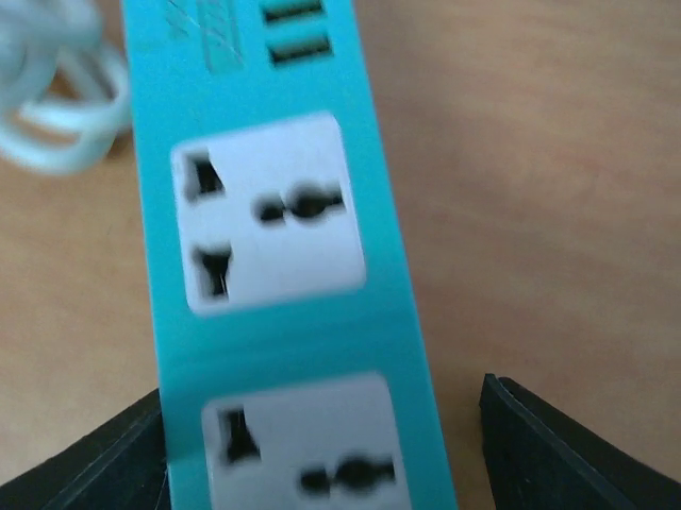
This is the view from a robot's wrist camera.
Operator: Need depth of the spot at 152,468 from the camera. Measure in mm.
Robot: 72
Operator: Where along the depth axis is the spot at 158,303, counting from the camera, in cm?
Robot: 7.6
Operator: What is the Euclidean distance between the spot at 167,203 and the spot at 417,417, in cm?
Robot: 5.9
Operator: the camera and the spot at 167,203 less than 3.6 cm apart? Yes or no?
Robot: No
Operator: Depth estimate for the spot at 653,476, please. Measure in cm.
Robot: 5.4
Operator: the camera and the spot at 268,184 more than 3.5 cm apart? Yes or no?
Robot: Yes
